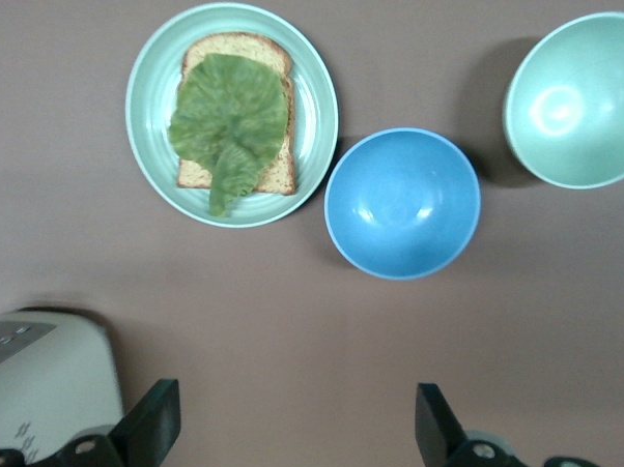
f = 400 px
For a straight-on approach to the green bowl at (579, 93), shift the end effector 24.1 centimeters to the right and 18.8 centimeters up.
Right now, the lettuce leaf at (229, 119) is 28.2 centimeters from the gripper tips.
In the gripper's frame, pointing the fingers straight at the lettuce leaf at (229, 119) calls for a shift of 7.6 centimeters to the left and 16.5 centimeters up.
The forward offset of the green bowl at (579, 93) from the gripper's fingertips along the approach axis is 21.2 centimeters.
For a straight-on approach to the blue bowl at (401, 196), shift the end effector 8.7 centimeters to the right and 9.7 centimeters up.
